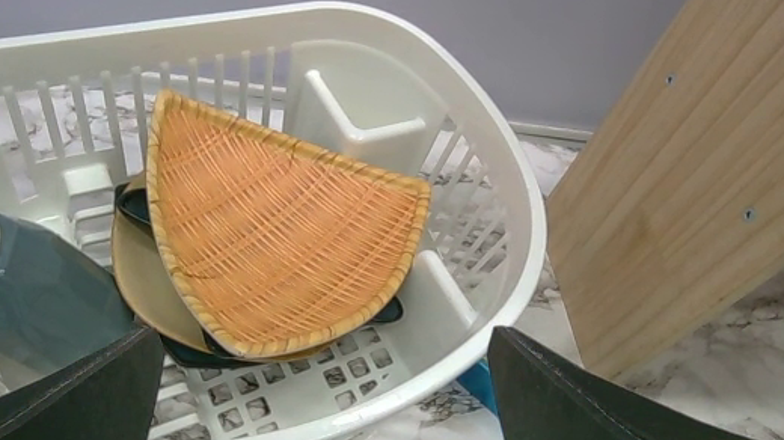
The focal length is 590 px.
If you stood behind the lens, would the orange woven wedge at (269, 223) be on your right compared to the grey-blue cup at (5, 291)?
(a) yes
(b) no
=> (a)
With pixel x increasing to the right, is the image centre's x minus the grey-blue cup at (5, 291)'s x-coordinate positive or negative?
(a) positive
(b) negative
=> (a)
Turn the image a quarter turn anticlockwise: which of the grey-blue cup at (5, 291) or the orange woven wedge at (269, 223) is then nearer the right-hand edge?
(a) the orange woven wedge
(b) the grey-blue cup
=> (b)
